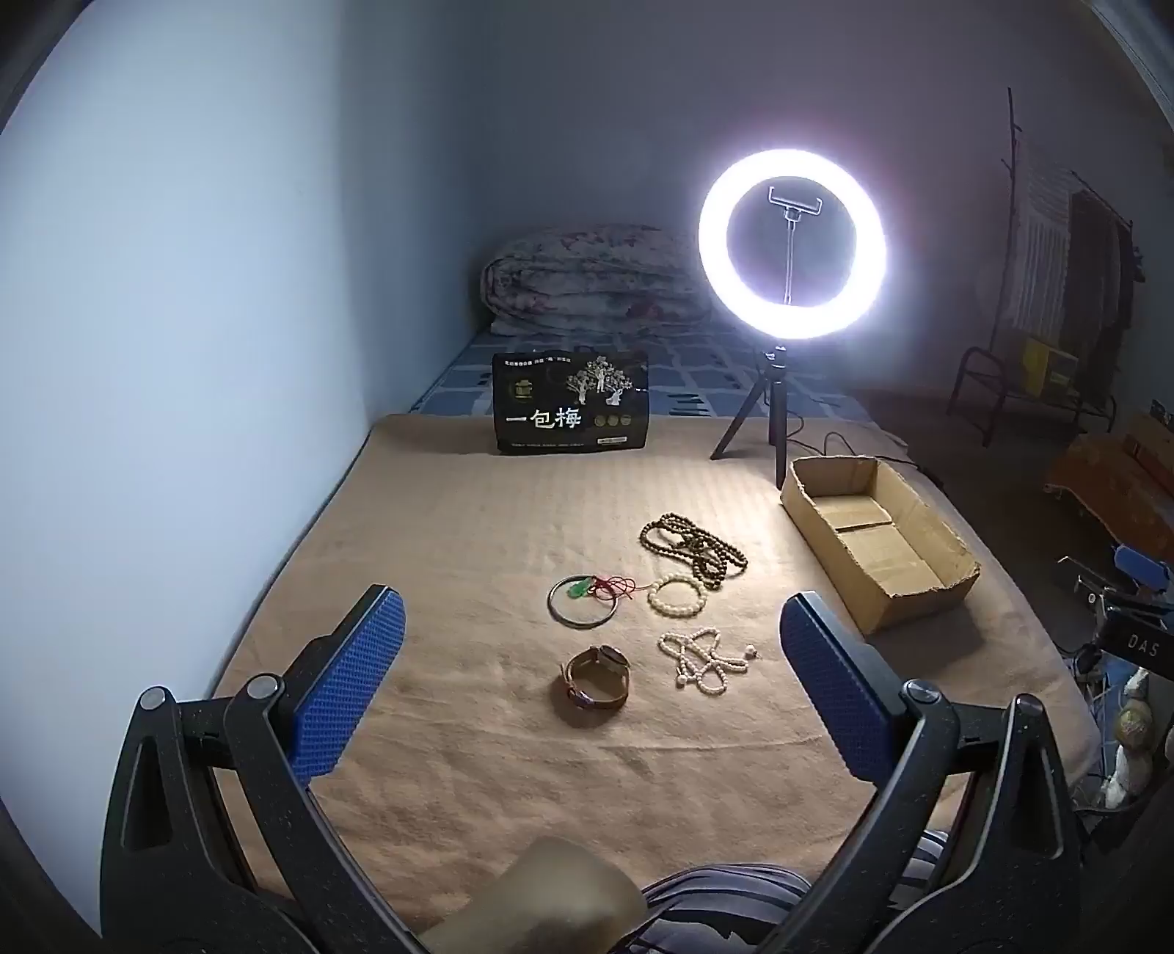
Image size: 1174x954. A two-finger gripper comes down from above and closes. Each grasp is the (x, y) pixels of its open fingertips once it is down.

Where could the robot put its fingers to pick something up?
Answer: [[547, 679], [640, 682]]

